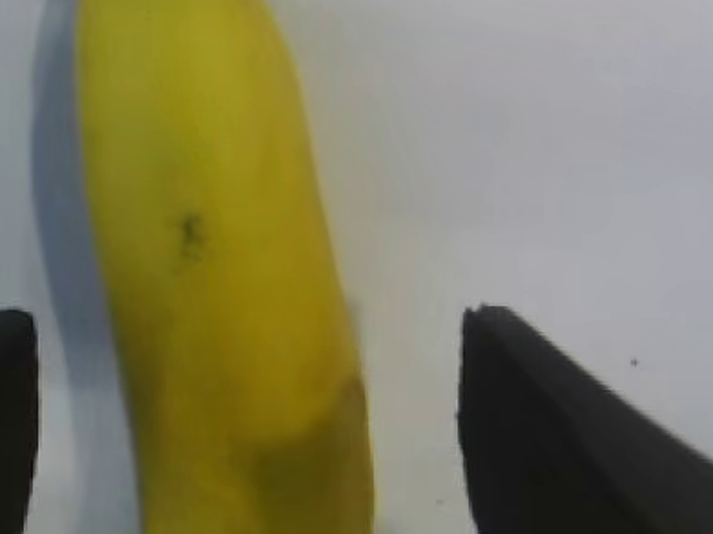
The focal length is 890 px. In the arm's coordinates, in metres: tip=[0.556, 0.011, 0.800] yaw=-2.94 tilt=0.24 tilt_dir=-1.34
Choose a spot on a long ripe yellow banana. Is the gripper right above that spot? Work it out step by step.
Long ripe yellow banana: pixel (214, 274)
Going straight down, the gripper lands at: (250, 371)
Gap right in the image: about -0.004 m
Gap up in the image: about 0.015 m
Image right, in the arm's axes = (cos(yaw), sin(yaw)) = (cos(-2.94), sin(-2.94)) = (-0.980, -0.200)
Image up, in the arm's axes = (-sin(yaw), cos(yaw)) = (0.200, -0.980)
Move = gap right * image right + gap up * image up = -0.004 * (-0.980, -0.200) + 0.015 * (0.200, -0.980) = (0.007, -0.014) m
Target = tip + move = (0.556, 0.011) + (0.007, -0.014) = (0.563, -0.003) m
Length of the move = sqrt(0.007^2 + (-0.014)^2) = 0.016 m
Lined up (within 0.02 m)? 0.016 < 0.02, so yes
